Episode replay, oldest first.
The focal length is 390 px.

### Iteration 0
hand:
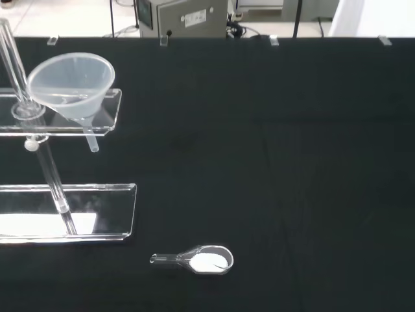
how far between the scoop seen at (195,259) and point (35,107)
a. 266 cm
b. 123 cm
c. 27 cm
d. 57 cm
c. 27 cm
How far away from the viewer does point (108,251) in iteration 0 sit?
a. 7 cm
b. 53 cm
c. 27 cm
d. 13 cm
b. 53 cm

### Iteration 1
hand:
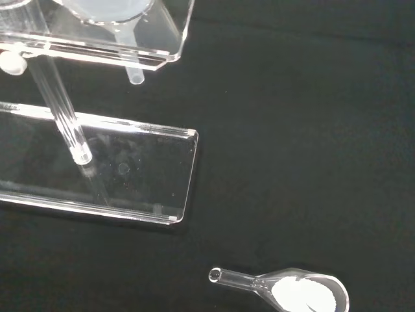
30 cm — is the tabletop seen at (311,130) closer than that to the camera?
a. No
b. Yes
a. No
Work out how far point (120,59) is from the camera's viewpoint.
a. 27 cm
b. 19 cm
b. 19 cm
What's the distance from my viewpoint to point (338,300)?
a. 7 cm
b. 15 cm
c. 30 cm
c. 30 cm
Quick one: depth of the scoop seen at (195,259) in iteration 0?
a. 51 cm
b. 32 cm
a. 51 cm
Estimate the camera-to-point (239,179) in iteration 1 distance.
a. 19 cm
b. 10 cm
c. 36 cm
c. 36 cm
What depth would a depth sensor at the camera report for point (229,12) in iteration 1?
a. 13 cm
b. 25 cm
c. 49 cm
c. 49 cm
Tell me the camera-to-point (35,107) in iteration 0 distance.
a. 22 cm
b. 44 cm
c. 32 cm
b. 44 cm
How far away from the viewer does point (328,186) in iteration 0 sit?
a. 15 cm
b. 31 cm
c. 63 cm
c. 63 cm
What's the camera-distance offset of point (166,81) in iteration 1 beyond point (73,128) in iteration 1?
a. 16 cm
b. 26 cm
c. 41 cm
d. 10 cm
d. 10 cm
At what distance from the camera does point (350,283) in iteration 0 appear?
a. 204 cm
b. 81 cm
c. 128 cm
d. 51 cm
d. 51 cm
